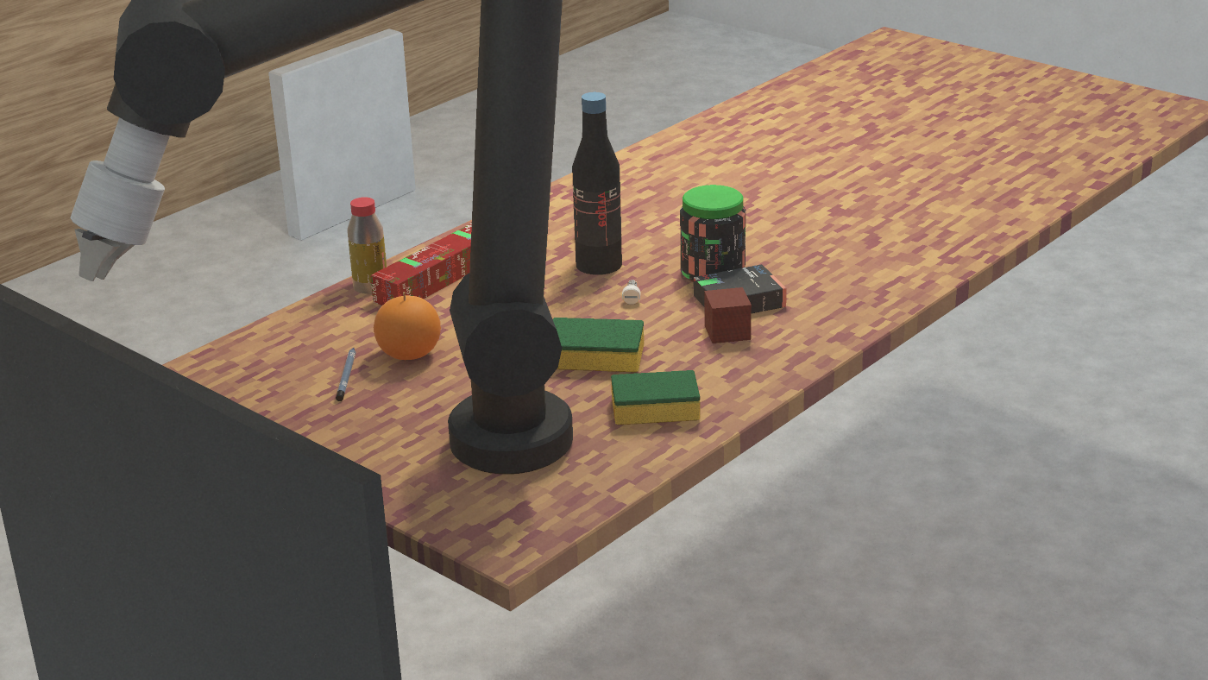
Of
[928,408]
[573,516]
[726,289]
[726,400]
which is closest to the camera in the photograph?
[573,516]

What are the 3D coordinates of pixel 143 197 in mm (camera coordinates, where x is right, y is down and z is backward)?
(-442, -137, -1727)

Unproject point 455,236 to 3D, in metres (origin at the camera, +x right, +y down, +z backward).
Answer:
(-0.193, -0.135, -2.328)

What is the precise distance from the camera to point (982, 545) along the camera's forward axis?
3.24 metres

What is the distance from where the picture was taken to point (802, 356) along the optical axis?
6.894 ft

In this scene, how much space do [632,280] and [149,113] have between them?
0.74 m

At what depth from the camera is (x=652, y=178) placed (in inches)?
101.27

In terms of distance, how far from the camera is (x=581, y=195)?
2259mm

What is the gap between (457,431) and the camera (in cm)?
190.7

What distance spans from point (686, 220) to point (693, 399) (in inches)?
13.63

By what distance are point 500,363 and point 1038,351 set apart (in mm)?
2274

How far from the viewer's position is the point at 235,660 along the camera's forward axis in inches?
70.11

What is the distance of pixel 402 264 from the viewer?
7.409ft

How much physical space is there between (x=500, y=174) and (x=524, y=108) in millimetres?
74

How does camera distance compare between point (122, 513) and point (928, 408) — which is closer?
point (122, 513)

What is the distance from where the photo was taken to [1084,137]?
8.729ft

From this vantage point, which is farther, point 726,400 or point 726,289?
point 726,289
